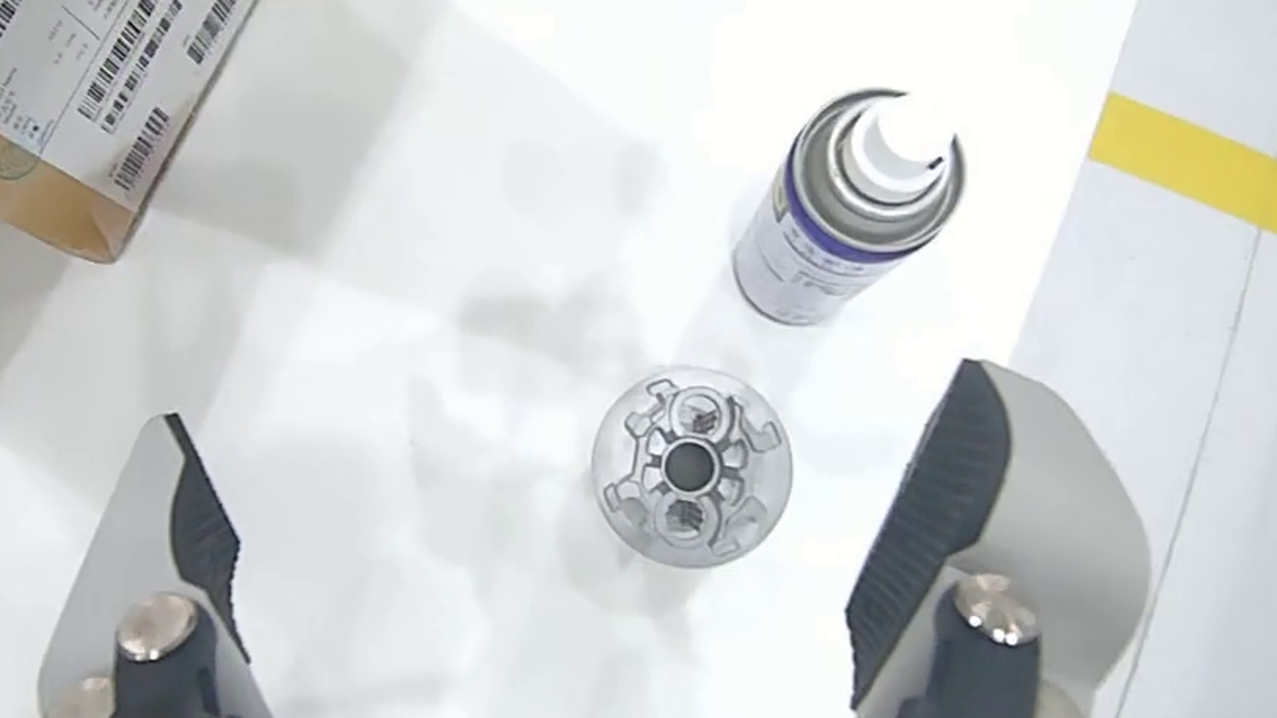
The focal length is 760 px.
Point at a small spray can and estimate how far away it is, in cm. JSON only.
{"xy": [871, 182], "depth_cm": 18.0}
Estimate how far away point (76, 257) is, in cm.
30.2
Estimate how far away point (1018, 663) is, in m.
0.074
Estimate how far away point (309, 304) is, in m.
0.297
